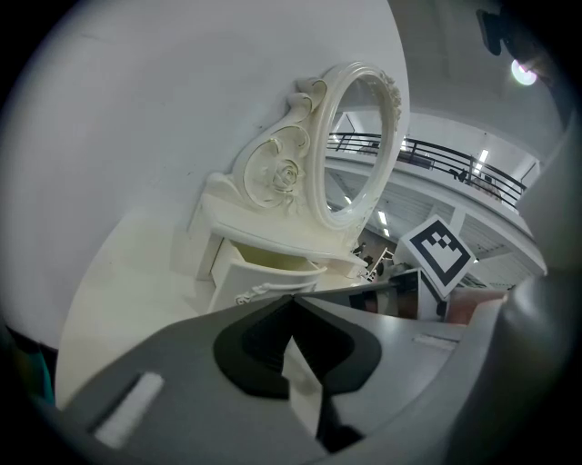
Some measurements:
I'd like to know the distance between the spot at pixel (x=386, y=156) and the spot at pixel (x=187, y=167).
(A) 1.46 m
(B) 2.66 m
(C) 0.44 m
(D) 0.80 m
-> D
Is the spot at pixel (x=187, y=167) in front of the spot at pixel (x=314, y=194), as seen from the camera?
(A) No
(B) Yes
-> B
Measure how much further back the spot at pixel (x=235, y=133) is relative to the spot at pixel (x=209, y=271).
(A) 0.03 m
(B) 0.11 m
(C) 0.02 m
(D) 0.06 m
-> D
